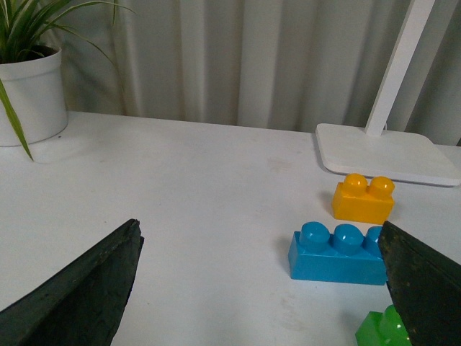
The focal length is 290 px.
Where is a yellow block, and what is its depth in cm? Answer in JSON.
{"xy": [364, 200], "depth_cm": 35.2}
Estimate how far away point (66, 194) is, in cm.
39.2
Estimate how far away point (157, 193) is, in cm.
40.4
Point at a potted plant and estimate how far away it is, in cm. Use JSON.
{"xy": [29, 86], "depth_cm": 43.7}
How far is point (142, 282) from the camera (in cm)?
28.4
